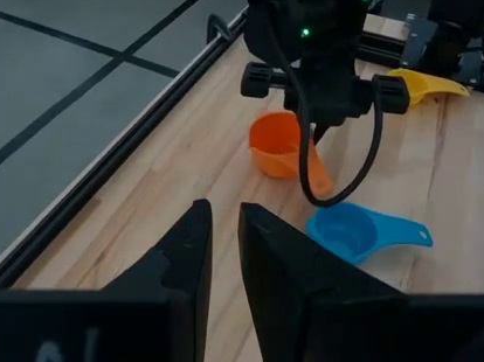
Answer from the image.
Moving straight along its axis, the tool tip reaches the level of the orange cup at 278,143 after sixteen inches.
Relative to the end effector, the orange cup at 278,143 falls on the right.
